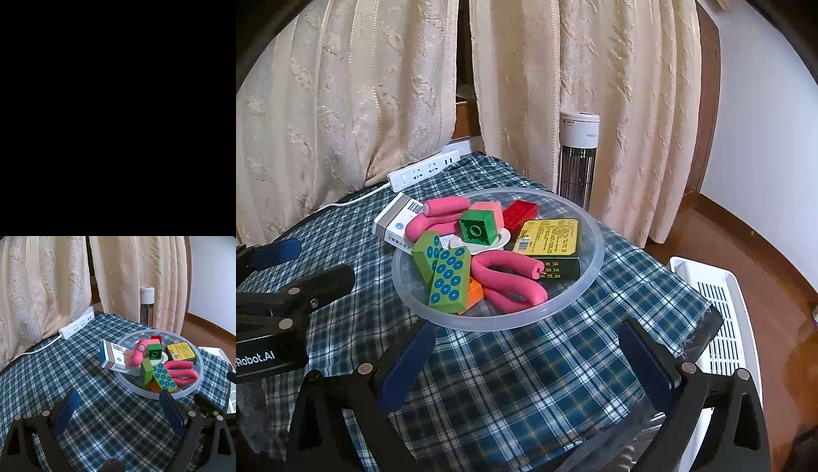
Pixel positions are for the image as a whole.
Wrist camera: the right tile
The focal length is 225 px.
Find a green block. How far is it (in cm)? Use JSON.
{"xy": [479, 227], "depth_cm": 22.2}
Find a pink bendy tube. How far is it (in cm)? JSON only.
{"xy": [509, 280], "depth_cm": 18.0}
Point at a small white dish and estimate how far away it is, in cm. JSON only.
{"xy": [507, 240], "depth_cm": 23.0}
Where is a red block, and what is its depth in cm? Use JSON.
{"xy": [520, 214], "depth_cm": 28.0}
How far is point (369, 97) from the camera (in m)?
0.317
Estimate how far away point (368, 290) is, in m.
0.217
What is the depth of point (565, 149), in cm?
57.3
